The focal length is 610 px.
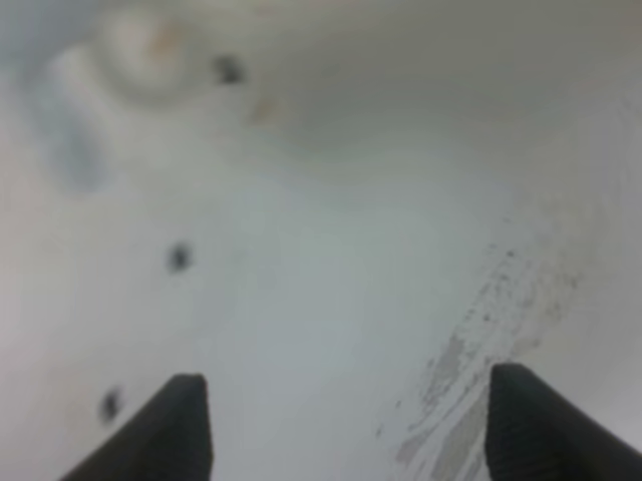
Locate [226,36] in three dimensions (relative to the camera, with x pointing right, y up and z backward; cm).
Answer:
(-3.2, 6.7, -20.0)

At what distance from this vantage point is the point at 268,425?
0.25 metres

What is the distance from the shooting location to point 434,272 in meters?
0.25

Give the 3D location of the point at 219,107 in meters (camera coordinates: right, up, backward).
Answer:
(-0.035, 0.045, -0.205)

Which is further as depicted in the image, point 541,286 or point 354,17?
point 541,286

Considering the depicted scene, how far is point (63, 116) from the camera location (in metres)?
0.20

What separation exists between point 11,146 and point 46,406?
0.311 ft

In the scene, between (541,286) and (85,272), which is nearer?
(85,272)

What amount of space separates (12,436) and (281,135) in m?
0.15

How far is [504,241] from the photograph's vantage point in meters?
0.25

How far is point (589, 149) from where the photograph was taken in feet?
0.83

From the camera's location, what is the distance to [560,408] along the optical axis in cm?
9.7

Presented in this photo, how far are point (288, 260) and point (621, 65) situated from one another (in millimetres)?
153

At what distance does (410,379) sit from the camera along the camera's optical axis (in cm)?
26.1

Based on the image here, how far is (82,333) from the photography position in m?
0.22

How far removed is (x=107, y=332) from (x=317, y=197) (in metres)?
0.09

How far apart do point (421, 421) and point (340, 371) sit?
47mm

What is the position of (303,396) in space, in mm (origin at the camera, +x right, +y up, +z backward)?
(-8, -63, -251)

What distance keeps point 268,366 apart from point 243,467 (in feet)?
0.15

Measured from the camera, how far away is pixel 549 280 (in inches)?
10.43
